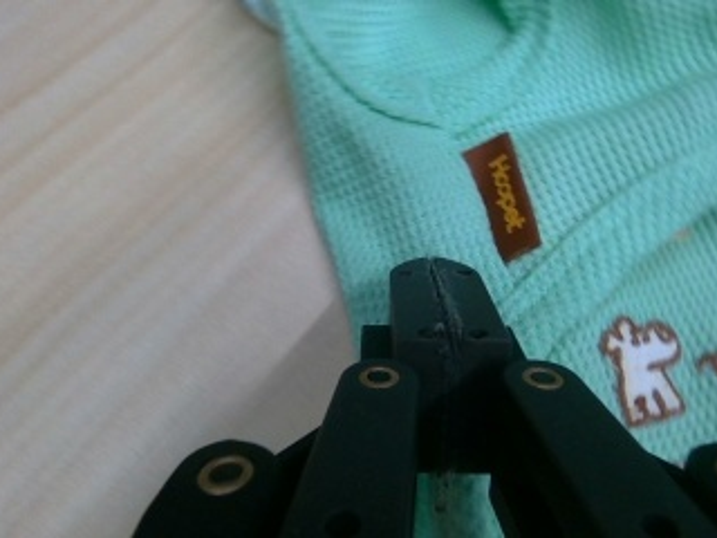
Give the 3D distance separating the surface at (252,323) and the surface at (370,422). Going straight from the surface at (252,323) to the surface at (370,422) covers 6.0 cm.
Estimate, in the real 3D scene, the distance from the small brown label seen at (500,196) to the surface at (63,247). The segment joining the small brown label seen at (500,196) and the surface at (63,247) has a length of 10.4 cm.
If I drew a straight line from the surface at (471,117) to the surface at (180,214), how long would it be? The distance from the surface at (471,117) to the surface at (180,214) is 7.6 cm.
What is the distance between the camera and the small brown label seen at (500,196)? From the lens, the small brown label seen at (500,196) is about 10.2 cm away.
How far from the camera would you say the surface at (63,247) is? The camera sees the surface at (63,247) at a depth of 12.2 cm.
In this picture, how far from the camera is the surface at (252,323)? Relative to the camera, the surface at (252,323) sits at a depth of 11.5 cm.
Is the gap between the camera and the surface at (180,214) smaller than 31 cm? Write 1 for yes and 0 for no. 1
